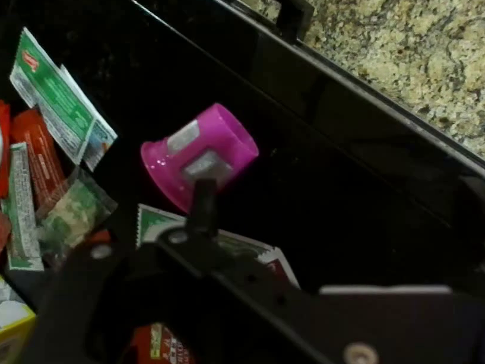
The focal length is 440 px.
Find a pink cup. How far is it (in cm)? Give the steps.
Pixel: (209, 150)
Endpoints: (181, 128), (222, 187)
Span in the image = √((222 − 181)² + (187 − 128)²) = 72 px
True span ≈ 3.6 cm
Distance = focal length × true span ÷ span in the image = 440 × 3.6 ÷ 72 = 22.0 cm
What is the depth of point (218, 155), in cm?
21.4
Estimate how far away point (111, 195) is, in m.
0.289
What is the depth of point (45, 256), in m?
0.310
